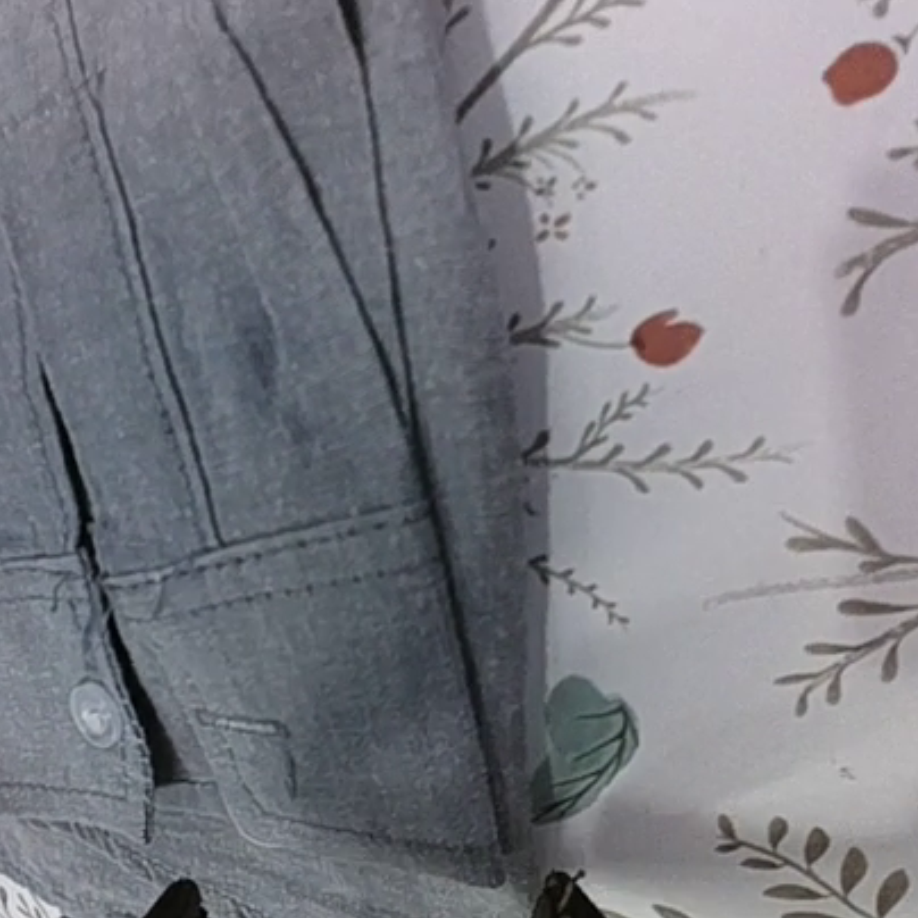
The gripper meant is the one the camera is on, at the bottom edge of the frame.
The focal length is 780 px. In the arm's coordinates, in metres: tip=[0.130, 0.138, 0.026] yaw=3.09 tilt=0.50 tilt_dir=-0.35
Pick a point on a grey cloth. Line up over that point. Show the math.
Grey cloth: at (119, 382)
Where the gripper would land: (399, 868)
Offset right in the picture ≈ -0.039 m
Offset up in the picture ≈ 0.066 m
Picture right, in the arm's axes = (cos(yaw), sin(yaw)) = (cos(3.09), sin(3.09)) = (-0.999, 0.052)
Picture up, in the arm's axes = (-sin(yaw), cos(yaw)) = (-0.052, -0.999)
Move = offset right · picture right + offset up · picture up = -0.039 · (-0.999, 0.052) + 0.066 · (-0.052, -0.999) = (0.036, -0.068) m
Goal = tip + move = (0.130, 0.138) + (0.036, -0.068) = (0.166, 0.070) m
Distance to move = √(0.036² + (-0.068)²) = 0.077 m
Lined up already (within 0.02 m)? 0.077 ≥ 0.02, so no
